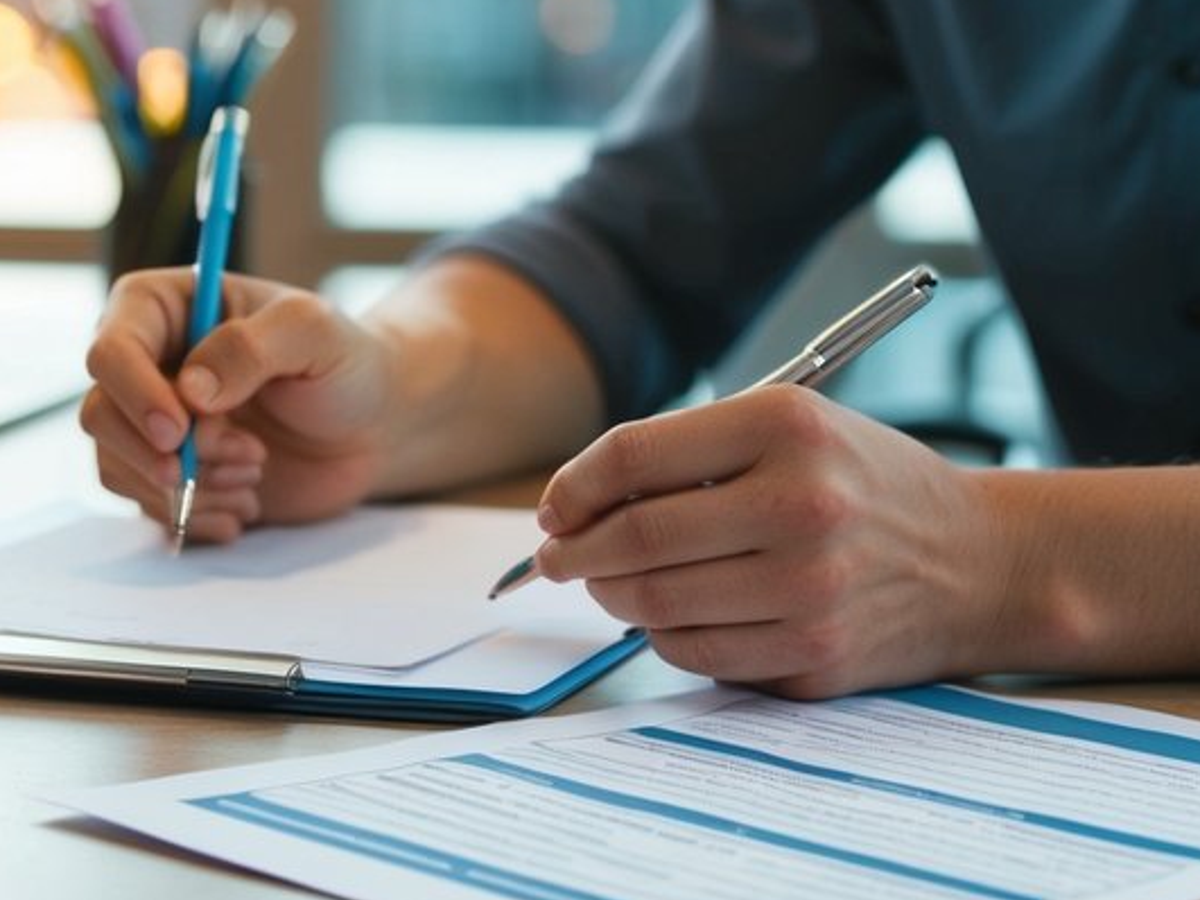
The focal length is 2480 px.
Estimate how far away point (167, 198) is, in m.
1.65
